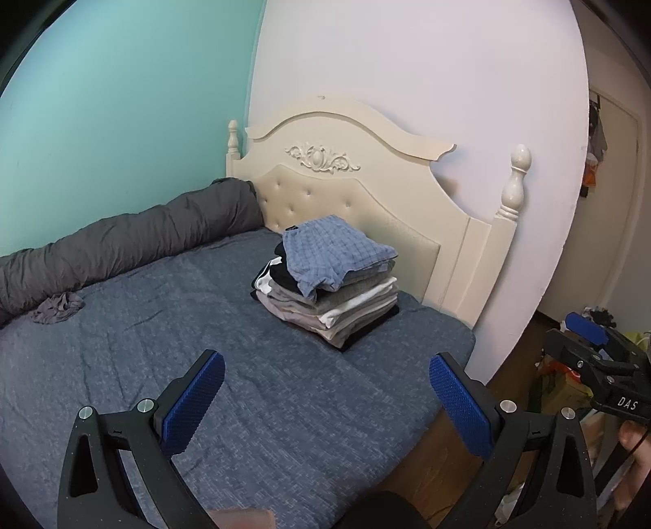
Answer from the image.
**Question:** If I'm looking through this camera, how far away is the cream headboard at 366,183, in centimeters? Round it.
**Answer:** About 77 centimeters.

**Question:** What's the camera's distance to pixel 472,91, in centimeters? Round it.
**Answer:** About 49 centimeters.

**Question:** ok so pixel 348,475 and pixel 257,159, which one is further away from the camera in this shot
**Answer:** Pixel 257,159.

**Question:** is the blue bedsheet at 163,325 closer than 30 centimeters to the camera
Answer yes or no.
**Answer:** No.

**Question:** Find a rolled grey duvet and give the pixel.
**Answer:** 121,244

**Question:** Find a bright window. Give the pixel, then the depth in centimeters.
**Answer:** Not in view.

